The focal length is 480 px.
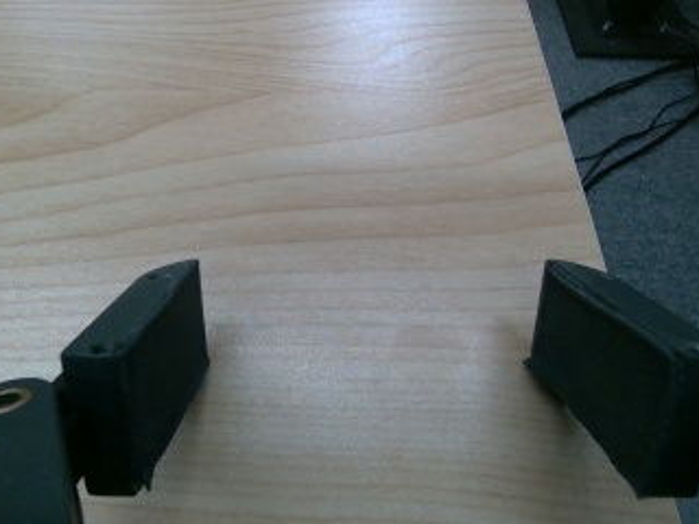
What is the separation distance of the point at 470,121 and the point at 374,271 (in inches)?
2.28

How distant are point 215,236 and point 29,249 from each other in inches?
1.82

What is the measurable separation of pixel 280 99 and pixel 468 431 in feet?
0.34

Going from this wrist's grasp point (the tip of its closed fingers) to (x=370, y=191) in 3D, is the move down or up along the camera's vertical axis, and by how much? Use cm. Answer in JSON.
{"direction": "up", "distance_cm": 2.5}

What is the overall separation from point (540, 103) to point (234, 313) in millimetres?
108

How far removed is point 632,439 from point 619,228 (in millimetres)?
949

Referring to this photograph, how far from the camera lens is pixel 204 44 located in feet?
0.51

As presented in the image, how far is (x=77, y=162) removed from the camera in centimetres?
12.8

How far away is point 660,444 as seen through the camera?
6.3 centimetres

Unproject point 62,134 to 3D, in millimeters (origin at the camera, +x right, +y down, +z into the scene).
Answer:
(-83, -37, 133)

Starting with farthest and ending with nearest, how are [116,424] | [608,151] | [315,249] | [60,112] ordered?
[608,151] > [60,112] > [315,249] > [116,424]

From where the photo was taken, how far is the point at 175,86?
0.472 feet

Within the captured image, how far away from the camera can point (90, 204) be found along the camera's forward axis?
0.399ft

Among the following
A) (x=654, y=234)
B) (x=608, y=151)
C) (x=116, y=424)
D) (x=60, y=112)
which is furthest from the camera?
(x=608, y=151)

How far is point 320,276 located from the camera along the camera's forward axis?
11.3 centimetres

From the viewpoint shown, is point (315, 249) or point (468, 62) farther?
point (468, 62)

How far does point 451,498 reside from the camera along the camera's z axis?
91 mm

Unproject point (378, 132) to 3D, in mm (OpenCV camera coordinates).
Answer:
(8, -37, 136)

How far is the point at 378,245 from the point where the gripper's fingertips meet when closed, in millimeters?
12

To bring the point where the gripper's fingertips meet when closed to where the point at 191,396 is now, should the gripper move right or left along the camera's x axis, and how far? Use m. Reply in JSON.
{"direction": "left", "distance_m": 0.034}

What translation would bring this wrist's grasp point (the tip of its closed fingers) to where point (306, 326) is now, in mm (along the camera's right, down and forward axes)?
(-14, 8, -6)

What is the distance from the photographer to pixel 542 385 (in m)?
0.10

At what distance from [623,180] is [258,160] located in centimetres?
100.1

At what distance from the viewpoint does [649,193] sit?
933 millimetres

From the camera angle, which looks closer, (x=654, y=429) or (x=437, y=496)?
(x=654, y=429)

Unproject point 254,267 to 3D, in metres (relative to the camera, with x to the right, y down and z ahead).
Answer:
(-0.023, 0.001, 0.114)
